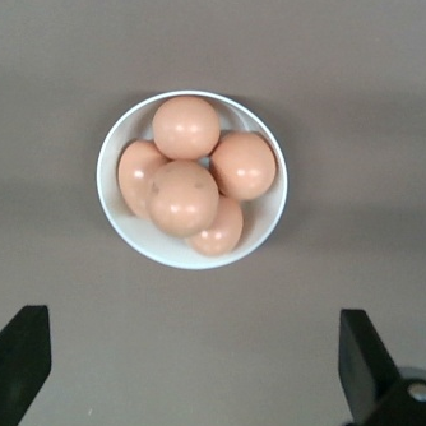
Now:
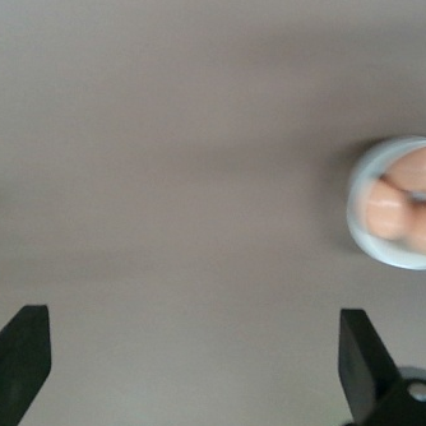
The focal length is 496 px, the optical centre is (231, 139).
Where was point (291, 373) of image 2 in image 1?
[56, 383]
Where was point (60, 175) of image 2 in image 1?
out of view
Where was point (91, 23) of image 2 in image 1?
out of view
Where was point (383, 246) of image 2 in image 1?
[143, 231]
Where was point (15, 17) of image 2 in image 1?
out of view
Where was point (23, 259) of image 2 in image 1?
out of view
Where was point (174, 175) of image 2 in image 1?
out of view
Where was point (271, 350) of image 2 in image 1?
hidden
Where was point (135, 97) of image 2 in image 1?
out of view
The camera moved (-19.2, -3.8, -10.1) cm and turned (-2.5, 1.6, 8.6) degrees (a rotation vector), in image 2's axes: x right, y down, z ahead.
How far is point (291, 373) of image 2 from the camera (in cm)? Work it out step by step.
Match in image 1: (56, 383)
Lens distortion: small
Without the rotation = (56, 383) rotated by (2.5, -1.6, -8.6) degrees = (81, 383)
Shift in x = 81 - 291 = -210 px
Pixels from centre = 81 - 231 = -150 px
Depth = (focal length * move right - pixels from centre * move ahead) / shift = (496 * (-19.2) - (-150) * (-10.1)) / (-210) = (-9523.2 - 1515) / (-210) = -11038.2 / (-210) = 52.6 cm
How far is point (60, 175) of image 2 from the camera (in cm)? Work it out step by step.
Match in image 1: out of view, so can't triangulate
Depth by eye ≈ 43.6 cm
